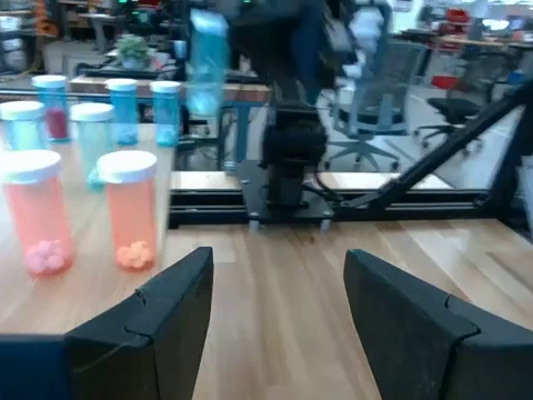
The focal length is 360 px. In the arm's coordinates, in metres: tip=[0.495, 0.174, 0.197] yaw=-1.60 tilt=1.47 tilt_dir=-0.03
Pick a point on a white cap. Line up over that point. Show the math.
White cap: at (126, 166)
Going straight down, the gripper lands: below the picture
Offset right in the picture: about -0.071 m
Offset up in the picture: about 0.069 m
Picture right, in the arm's axes = (cos(yaw), sin(yaw)) = (cos(-1.60), sin(-1.60)) = (-0.029, -1.000)
Picture up, in the arm's axes = (-sin(yaw), cos(yaw)) = (1.000, -0.029)
Move = offset right * picture right + offset up * picture up = -0.071 * (-0.029, -1.000) + 0.069 * (1.000, -0.029) = (0.071, 0.069) m
Target = tip + move = (0.495, 0.174) + (0.071, 0.069) = (0.566, 0.243) m
Length of the move = sqrt(0.071^2 + 0.069^2) = 0.099 m
Already lined up (within 0.02 m)? 0.099 >= 0.02, so no
